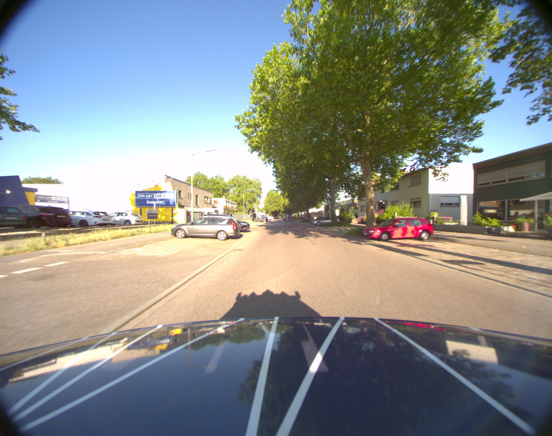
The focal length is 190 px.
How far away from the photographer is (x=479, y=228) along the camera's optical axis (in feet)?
47.0

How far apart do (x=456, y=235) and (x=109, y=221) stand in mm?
27338

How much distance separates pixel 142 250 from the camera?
9.09 meters

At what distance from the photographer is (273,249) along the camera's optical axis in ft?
32.0

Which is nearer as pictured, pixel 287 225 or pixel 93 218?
pixel 93 218

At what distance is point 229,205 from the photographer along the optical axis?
230ft

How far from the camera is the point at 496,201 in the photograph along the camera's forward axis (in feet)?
63.1

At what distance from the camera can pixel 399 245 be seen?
10.5 meters

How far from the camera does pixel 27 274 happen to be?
216 inches

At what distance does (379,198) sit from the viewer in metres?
38.4

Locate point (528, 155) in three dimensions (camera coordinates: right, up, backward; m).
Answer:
(19.77, 5.06, -15.22)

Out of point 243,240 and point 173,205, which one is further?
point 173,205

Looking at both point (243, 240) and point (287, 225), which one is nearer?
point (243, 240)

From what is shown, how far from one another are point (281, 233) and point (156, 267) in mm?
12263

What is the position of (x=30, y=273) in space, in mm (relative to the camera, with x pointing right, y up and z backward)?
(-6998, -1513, -5493)

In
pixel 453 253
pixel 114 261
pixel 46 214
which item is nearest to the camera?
pixel 114 261

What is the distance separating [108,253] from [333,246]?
10252mm

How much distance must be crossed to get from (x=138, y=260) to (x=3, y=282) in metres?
2.98

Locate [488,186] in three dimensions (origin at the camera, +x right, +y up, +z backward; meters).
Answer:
(19.87, 3.18, -18.22)

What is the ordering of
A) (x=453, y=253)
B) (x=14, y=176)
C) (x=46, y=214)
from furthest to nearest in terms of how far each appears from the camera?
(x=14, y=176)
(x=46, y=214)
(x=453, y=253)

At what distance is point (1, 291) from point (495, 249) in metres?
16.6

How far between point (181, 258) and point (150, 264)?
4.27ft

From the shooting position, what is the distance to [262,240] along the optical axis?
14109 mm
